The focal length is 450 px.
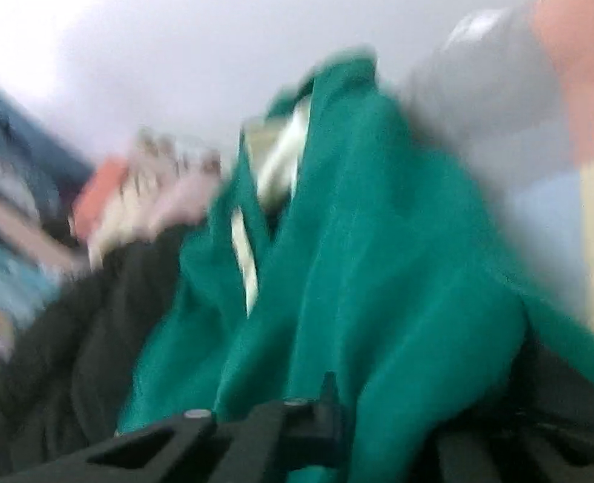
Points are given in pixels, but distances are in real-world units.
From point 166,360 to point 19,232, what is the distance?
1.31 metres

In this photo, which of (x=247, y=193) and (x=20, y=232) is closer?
(x=247, y=193)

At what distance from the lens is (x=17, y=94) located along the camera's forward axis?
1843 mm

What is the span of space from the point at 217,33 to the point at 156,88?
1.242ft

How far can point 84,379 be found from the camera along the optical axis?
0.56 m

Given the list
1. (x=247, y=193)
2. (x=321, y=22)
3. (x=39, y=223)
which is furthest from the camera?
(x=39, y=223)

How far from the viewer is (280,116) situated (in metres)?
0.52

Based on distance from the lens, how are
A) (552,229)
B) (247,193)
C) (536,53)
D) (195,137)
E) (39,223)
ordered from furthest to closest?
(195,137) → (39,223) → (247,193) → (536,53) → (552,229)

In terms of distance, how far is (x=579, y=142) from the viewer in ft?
0.63

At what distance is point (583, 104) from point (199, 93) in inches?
62.74

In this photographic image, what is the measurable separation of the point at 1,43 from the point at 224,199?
78.69 inches

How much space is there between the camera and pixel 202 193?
5.545 feet

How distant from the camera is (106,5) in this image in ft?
4.60

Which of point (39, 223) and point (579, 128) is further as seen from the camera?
point (39, 223)

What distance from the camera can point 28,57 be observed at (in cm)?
166.1

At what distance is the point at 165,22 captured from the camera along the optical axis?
1417mm

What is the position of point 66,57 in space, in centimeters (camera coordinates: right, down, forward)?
(-99.3, -78.8, 162.1)

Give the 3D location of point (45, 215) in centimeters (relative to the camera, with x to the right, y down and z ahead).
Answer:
(-101.3, -11.9, 159.9)

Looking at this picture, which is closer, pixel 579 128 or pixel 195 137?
pixel 579 128

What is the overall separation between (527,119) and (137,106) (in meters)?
1.78

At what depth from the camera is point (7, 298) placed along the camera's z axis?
1321 millimetres

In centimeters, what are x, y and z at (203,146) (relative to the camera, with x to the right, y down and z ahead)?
(-38.7, -39.2, 180.1)

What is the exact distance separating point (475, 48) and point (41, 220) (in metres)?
1.67
